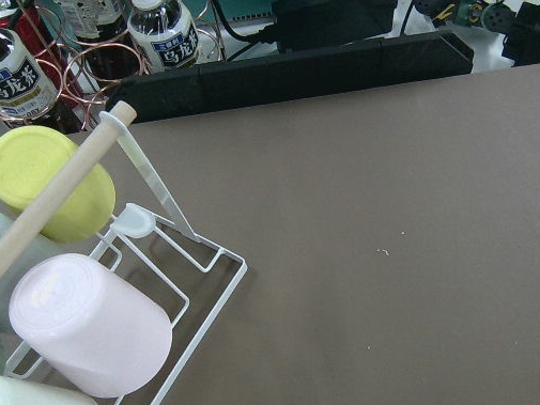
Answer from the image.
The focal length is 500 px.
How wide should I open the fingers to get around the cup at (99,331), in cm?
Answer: 6.3 centimeters.
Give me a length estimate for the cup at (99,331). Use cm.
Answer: 10.1 centimeters.
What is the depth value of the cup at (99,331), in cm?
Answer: 28.3 centimeters.
